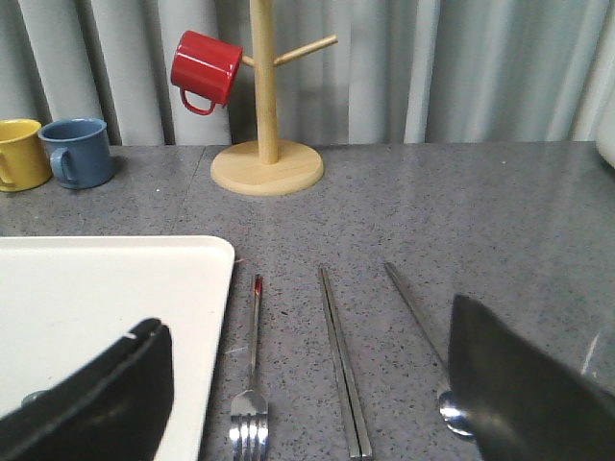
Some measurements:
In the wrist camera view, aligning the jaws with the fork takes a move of 0.04 meters left and 0.16 meters down.
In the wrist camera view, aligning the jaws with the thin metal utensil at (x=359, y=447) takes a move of 0.03 meters right and 0.17 meters down.
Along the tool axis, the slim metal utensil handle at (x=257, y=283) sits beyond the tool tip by 0.28 meters.
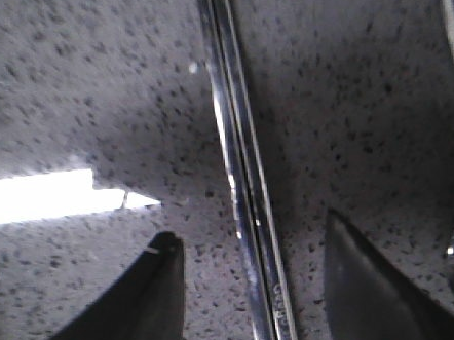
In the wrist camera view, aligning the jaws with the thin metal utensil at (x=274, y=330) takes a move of 0.01 meters right and 0.05 meters down.
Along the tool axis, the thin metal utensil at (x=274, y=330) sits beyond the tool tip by 0.04 meters.
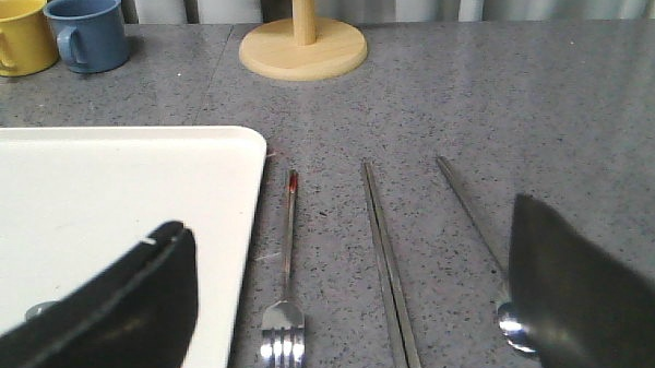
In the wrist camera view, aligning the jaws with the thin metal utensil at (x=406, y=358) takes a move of 0.03 meters right and 0.16 meters down.
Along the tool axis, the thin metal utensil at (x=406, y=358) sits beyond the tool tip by 0.14 meters.
